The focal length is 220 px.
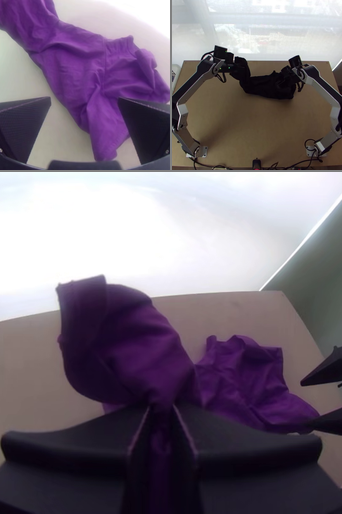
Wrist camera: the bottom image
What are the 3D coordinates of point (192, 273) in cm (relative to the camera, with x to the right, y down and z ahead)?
(7.8, -25.0, 75.9)

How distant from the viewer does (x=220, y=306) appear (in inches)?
19.42

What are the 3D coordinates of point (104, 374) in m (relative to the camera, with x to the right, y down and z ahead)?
(-0.034, 0.016, 0.107)

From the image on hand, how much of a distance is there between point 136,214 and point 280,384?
19.47 inches

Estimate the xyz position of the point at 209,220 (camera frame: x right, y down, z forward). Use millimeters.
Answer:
(116, -358, 565)

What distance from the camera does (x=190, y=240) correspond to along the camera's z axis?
611 millimetres

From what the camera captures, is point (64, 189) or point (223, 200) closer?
point (64, 189)

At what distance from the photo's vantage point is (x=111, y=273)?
23.74 inches

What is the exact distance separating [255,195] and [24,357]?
70.9cm

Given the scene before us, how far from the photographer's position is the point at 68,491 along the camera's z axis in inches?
1.25

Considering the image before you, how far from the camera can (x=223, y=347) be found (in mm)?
401

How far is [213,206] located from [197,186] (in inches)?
3.69

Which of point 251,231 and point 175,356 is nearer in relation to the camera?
point 175,356

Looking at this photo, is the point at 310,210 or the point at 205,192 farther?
the point at 310,210

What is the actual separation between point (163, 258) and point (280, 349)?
16.99 inches

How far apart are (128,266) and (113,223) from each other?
16.5 centimetres

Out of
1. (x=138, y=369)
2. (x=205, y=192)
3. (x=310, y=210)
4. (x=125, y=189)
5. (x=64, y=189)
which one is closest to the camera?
(x=138, y=369)

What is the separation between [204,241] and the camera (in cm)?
63.4

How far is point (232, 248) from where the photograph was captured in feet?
2.358

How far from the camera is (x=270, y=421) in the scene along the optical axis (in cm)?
32.3

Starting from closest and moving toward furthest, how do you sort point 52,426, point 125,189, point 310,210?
point 52,426, point 125,189, point 310,210

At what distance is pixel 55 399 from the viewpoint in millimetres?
259

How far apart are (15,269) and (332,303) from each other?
1.986 m
